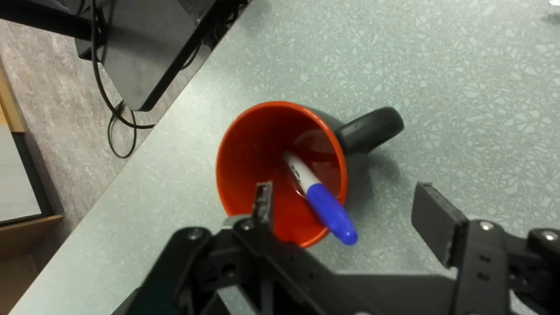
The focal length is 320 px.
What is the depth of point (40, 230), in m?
1.844
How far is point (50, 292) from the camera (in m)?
0.497
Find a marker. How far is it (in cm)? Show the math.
Pixel: (319, 200)
Endpoints: (311, 205), (328, 190)
Span in the image = sqrt((328 - 311)**2 + (205 - 190)**2) = 23 px
True span ~ 1.2 cm
Depth = focal length * true span / span in the image = 320 * 1.2 / 23 = 16.7 cm
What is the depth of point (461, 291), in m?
0.078
